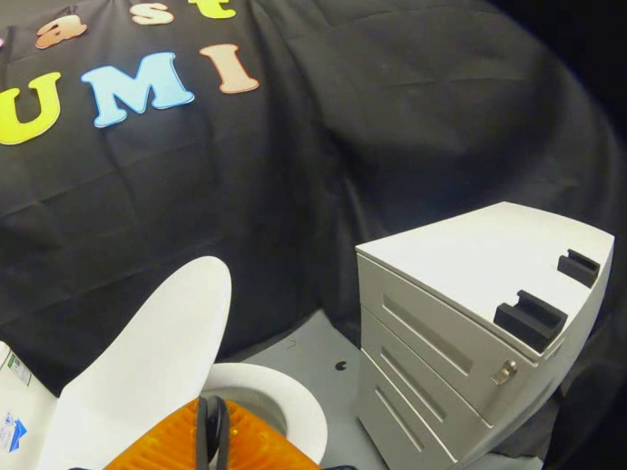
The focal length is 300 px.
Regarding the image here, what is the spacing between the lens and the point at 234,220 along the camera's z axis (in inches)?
41.89

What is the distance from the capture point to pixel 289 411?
0.322 meters

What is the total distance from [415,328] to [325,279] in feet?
3.181

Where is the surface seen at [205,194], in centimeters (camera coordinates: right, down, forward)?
(-36.9, -17.1, 99.1)

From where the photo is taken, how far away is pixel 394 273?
427 mm

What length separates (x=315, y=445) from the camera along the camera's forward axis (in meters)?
0.260

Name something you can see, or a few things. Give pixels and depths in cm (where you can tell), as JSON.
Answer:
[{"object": "white drawer cabinet", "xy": [445, 337], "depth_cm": 32.9}, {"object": "toilet lid", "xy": [145, 373]}, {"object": "cistern carried small stickers", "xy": [11, 432], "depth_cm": 15.2}]

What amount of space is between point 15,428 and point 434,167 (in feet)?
4.061

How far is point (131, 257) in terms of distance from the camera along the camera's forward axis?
0.848 metres

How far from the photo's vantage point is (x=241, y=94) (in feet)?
3.417

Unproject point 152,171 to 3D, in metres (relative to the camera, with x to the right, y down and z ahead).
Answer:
(-0.516, -0.266, 0.876)

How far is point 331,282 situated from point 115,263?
92.3cm

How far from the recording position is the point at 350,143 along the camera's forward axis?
3.489 feet

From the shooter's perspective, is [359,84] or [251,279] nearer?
[359,84]

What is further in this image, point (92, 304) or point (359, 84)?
point (359, 84)

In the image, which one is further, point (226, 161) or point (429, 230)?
point (226, 161)

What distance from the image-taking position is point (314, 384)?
928 mm

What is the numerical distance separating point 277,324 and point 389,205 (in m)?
0.741
